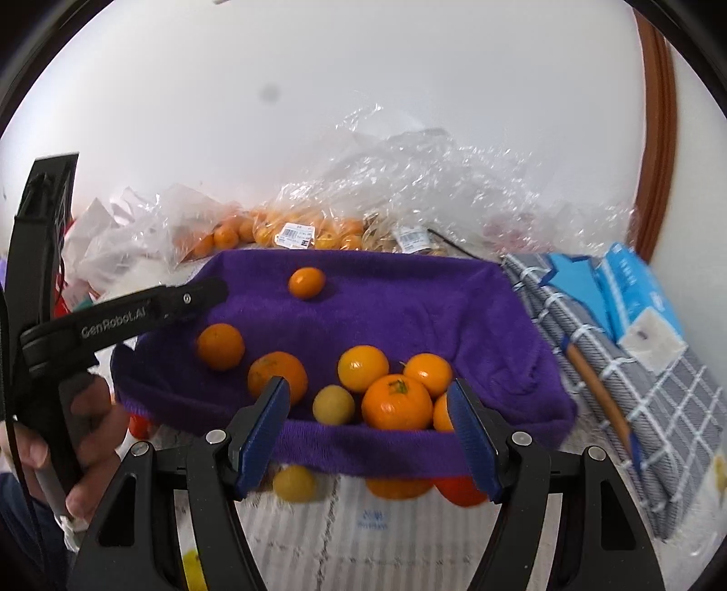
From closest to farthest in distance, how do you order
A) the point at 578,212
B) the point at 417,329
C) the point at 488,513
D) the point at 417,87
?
the point at 488,513 < the point at 417,329 < the point at 417,87 < the point at 578,212

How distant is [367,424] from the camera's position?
15.8 cm

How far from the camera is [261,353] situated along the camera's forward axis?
0.223 m

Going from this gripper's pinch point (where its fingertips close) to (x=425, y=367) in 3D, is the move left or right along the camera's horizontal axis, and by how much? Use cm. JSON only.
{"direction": "right", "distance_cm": 3.7}

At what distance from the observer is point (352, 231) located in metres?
0.365

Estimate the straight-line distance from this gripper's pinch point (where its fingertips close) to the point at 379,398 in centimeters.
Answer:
3.2

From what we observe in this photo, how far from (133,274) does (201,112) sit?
0.312m

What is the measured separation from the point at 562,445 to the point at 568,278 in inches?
7.43

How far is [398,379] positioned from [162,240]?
1.002 feet

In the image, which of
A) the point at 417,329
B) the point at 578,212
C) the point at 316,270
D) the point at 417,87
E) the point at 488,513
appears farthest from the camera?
the point at 578,212

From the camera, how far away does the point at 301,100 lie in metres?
0.341

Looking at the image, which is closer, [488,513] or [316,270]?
[488,513]

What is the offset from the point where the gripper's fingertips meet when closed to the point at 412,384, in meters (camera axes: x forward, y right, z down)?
(0.032, 0.025, 0.008)

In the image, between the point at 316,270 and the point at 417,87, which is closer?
the point at 316,270

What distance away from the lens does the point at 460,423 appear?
0.093m

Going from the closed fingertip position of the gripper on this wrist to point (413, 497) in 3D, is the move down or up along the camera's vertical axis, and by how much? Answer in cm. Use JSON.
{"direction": "down", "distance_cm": 7.6}

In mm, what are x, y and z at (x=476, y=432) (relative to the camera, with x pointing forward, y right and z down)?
(79, 35, 39)

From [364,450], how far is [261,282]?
229 mm

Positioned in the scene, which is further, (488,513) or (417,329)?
(417,329)

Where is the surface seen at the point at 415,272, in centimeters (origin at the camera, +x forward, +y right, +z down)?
(30.0, 5.0, -4.0)

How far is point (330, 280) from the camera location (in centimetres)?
30.7

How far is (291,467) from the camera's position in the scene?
0.447ft

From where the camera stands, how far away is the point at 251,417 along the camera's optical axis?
8.1cm

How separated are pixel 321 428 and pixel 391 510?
0.067 meters

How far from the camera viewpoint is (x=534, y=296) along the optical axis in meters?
0.241

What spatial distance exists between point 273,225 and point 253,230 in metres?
0.036

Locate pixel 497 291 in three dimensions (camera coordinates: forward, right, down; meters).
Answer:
(0.260, 0.130, -0.019)
